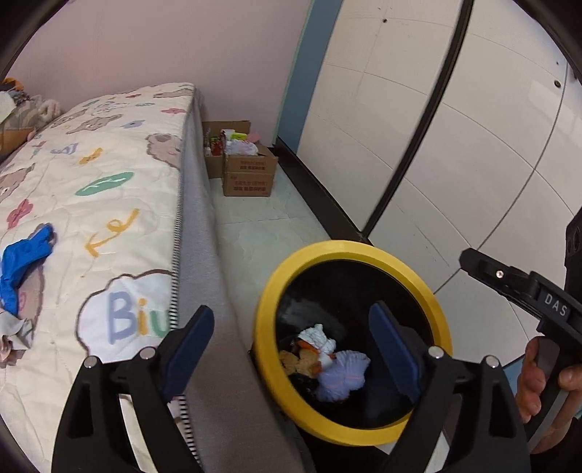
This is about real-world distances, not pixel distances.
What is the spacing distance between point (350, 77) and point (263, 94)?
0.77 meters

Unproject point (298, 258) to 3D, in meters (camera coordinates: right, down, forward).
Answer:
(0.009, 0.014, 0.277)

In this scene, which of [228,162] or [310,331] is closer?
[310,331]

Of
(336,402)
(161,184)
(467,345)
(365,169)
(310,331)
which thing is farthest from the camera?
(365,169)

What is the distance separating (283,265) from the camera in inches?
10.27

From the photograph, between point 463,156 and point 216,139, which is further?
point 216,139

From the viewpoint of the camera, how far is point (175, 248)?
0.23m

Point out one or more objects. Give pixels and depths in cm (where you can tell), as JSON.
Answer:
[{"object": "bed", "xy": [120, 204], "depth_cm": 22.7}, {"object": "blue cloth", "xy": [26, 258]}]

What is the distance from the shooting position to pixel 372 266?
32.9 cm

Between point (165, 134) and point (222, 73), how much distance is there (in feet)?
3.65

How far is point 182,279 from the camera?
0.21 metres

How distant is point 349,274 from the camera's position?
33.9 centimetres

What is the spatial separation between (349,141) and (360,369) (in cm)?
90.2

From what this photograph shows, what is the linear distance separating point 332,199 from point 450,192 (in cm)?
63.1

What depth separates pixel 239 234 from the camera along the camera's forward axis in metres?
1.05

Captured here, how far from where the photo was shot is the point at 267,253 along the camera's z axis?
1.01 m

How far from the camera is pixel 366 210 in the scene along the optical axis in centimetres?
90.2

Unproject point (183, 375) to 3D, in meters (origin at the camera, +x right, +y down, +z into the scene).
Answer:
(-0.043, 0.051, 0.071)
